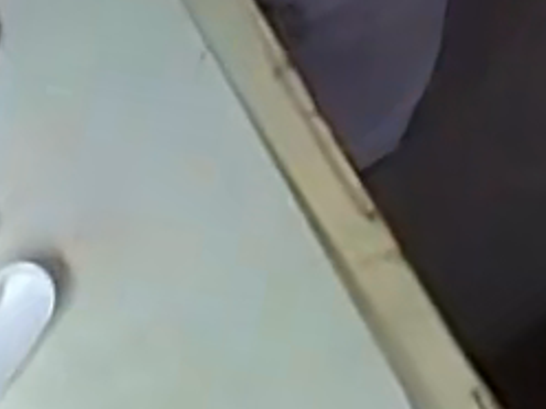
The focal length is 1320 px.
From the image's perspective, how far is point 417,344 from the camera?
0.41 metres

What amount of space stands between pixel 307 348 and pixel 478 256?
76.1 cm

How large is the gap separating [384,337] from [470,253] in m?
0.76

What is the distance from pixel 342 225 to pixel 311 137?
0.03 meters

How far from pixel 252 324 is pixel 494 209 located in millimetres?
789

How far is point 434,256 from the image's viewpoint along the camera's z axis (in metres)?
1.15

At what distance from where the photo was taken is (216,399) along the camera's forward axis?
0.41 meters

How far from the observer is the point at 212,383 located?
0.41m

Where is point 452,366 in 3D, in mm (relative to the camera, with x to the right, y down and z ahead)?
(55, 50, 412)

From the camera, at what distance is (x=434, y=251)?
1153 millimetres

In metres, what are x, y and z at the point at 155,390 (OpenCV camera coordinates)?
(-0.037, 0.058, 0.408)

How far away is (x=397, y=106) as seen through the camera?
1.13m

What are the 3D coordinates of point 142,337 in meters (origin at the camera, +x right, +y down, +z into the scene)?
(-0.041, 0.042, 0.416)

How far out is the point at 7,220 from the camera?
432 millimetres

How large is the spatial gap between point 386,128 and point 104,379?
77.4 centimetres

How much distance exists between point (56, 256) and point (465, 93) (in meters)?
0.84

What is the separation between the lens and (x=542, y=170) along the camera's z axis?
47.48 inches

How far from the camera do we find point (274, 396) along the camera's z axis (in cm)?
40.9
